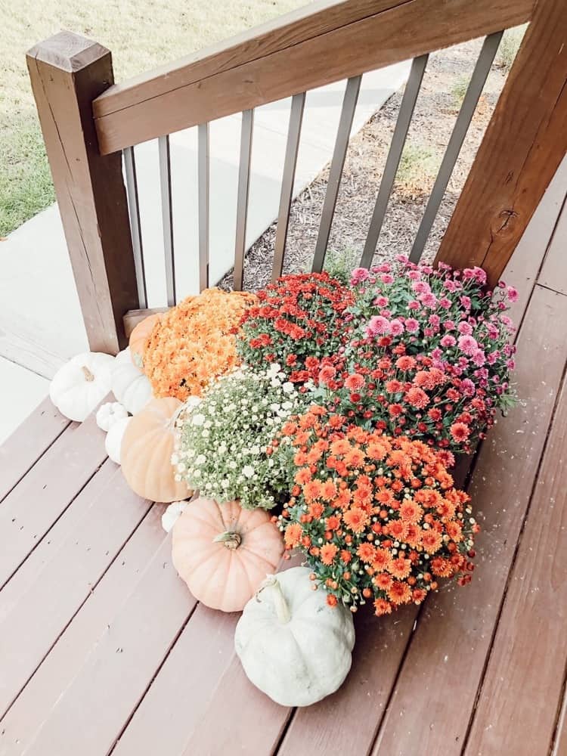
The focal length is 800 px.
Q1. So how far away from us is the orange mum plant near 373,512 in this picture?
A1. 145.7 centimeters.

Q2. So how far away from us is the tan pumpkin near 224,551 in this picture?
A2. 171.6 centimeters.

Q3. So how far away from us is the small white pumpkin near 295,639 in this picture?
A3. 148.6 centimeters.

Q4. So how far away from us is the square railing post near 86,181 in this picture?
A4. 187.5 centimeters.

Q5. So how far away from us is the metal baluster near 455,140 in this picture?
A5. 159.8 centimeters.

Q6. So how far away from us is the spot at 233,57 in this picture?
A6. 152.4 centimeters.

